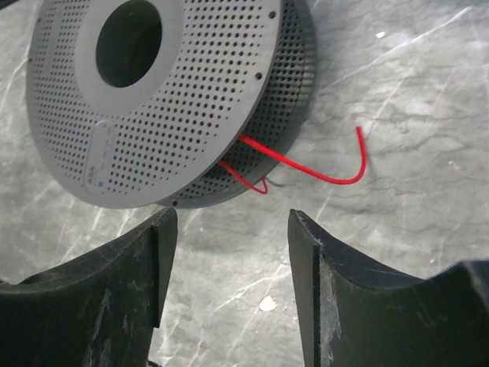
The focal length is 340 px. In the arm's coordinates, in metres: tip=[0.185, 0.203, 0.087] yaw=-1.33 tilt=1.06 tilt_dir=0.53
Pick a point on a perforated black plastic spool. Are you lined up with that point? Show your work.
Perforated black plastic spool: pixel (272, 127)
Spot straight below the gripper: (294, 218)
Error right in the picture ≈ -0.013 m
Error up in the picture ≈ 0.061 m
Picture right, in the arm's axes = (cos(yaw), sin(yaw)) = (cos(-1.33), sin(-1.33)) = (0.238, -0.971)
Picture up, in the arm's axes = (-sin(yaw), cos(yaw)) = (0.971, 0.238)
Move = error right · picture right + error up · picture up = -0.013 · (0.238, -0.971) + 0.061 · (0.971, 0.238) = (0.056, 0.027) m
Target = tip + move = (0.185, 0.203) + (0.056, 0.027) = (0.241, 0.230) m
Length of the move = √(0.056² + 0.027²) = 0.062 m
Lined up (within 0.02 m)? 0.062 ≥ 0.02, so no
